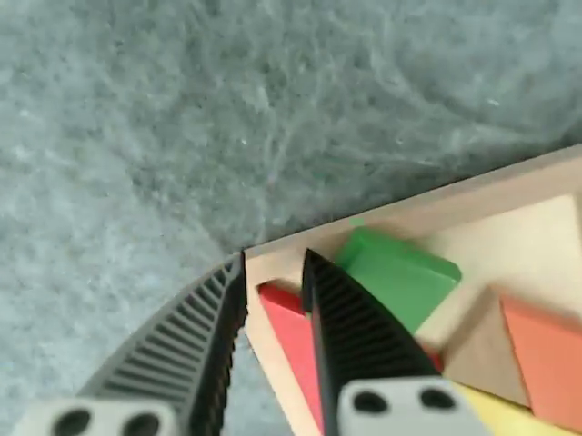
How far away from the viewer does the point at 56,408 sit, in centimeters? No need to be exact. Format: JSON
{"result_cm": 7}
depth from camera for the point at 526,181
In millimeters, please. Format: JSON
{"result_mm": 120}
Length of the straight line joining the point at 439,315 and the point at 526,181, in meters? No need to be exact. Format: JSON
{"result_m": 0.05}
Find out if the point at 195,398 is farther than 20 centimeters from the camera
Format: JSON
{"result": false}
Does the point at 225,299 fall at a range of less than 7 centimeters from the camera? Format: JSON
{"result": false}
